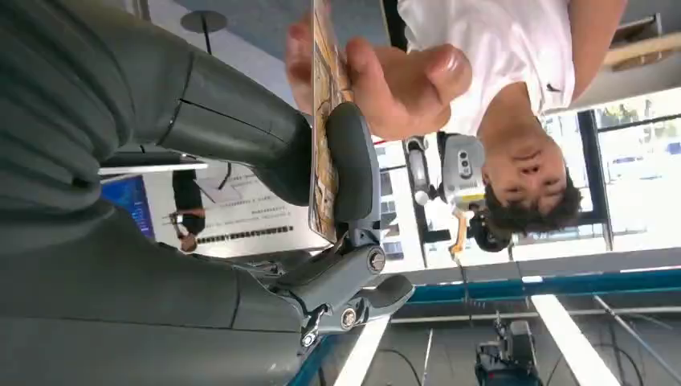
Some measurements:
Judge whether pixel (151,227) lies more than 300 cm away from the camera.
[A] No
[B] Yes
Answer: B
